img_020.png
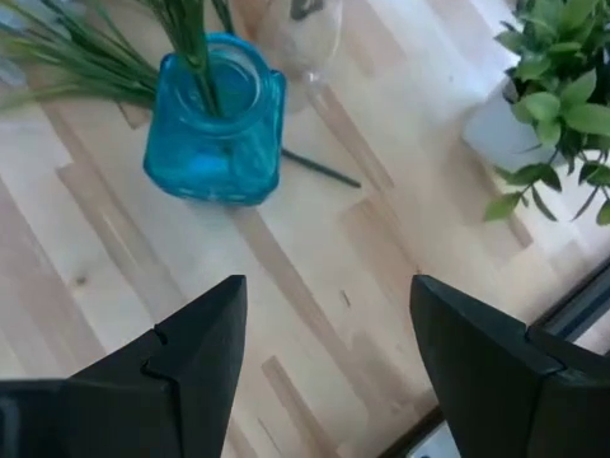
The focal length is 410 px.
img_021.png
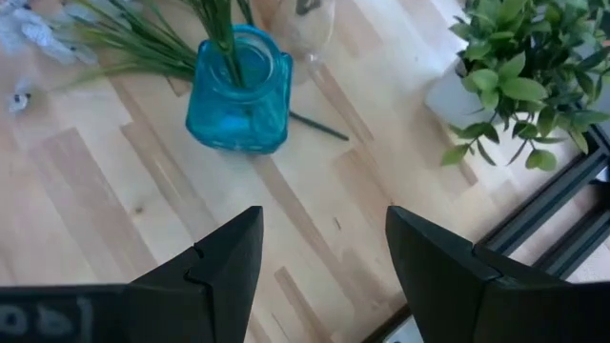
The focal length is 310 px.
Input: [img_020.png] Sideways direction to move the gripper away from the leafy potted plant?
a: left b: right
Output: a: left
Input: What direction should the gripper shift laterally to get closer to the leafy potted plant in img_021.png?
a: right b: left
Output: a: right
